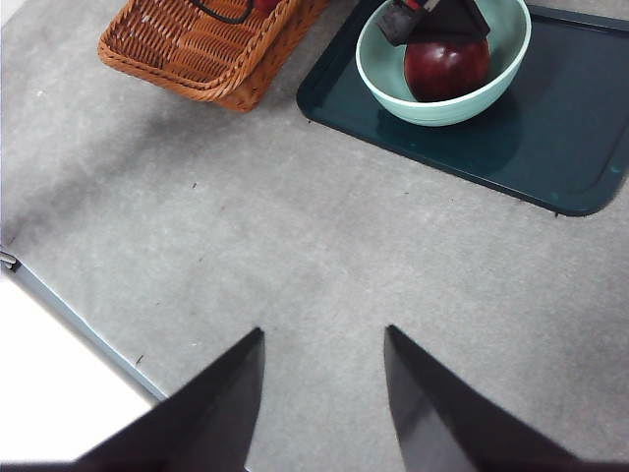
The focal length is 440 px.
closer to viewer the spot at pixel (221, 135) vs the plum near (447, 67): The plum near (447, 67)
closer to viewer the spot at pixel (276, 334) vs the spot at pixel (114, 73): The spot at pixel (276, 334)
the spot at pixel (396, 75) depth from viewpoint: 36 cm
